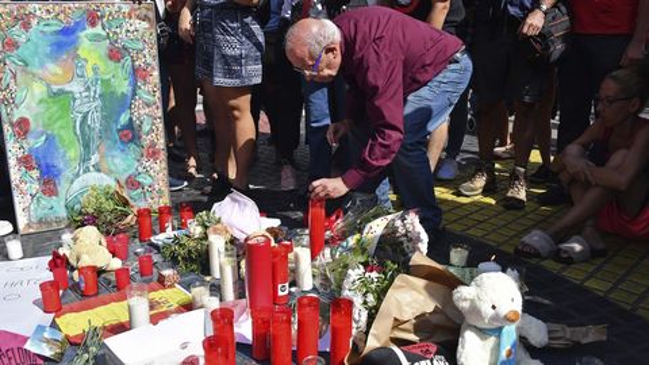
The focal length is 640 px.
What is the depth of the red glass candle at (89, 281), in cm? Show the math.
Opposite edges: (88, 265), (90, 296)
True size ~ 14.5 cm
Size in pixels = sqrt((90 - 88)**2 + (296 - 265)**2) = 31 px
Distance from the camera = focal length * true size / size in pixels = 640 * 14.5 / 31 = 299.4 cm
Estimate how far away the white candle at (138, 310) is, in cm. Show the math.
Opposite edges: (137, 296), (141, 327)
True size ~ 12.5 cm
Size in pixels = sqrt((141 - 137)**2 + (327 - 296)**2) = 31 px
Distance from the camera = focal length * true size / size in pixels = 640 * 12.5 / 31 = 258.1 cm
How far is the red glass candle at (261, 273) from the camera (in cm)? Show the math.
Opposite edges: (258, 236), (260, 307)
True size ~ 29.1 cm
Size in pixels = sqrt((260 - 258)**2 + (307 - 236)**2) = 71 px
Distance from the camera = focal length * true size / size in pixels = 640 * 29.1 / 71 = 262.3 cm
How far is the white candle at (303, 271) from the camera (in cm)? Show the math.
Opposite edges: (302, 247), (304, 290)
True size ~ 20.2 cm
Size in pixels = sqrt((304 - 302)**2 + (290 - 247)**2) = 43 px
Distance from the camera = focal length * true size / size in pixels = 640 * 20.2 / 43 = 300.7 cm
